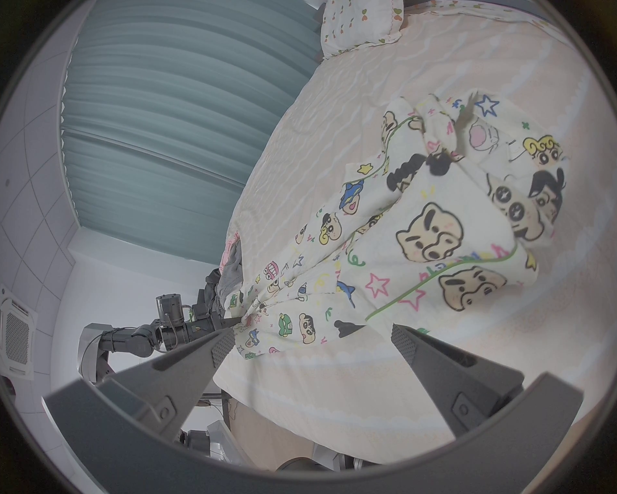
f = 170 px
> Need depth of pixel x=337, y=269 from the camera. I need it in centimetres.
18.3 cm.
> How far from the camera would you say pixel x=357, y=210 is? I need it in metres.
0.194 m.
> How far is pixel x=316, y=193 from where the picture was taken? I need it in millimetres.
322 mm.
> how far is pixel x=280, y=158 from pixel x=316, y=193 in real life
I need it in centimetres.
44.9 cm.
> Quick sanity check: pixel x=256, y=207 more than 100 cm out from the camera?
No.
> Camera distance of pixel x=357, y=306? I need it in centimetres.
16.3 cm.
